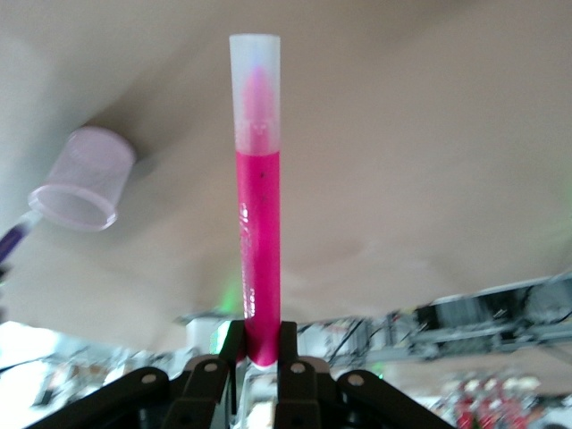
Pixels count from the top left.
Tell me the distance between the camera and the magenta pen. I need it in mm.
119 millimetres

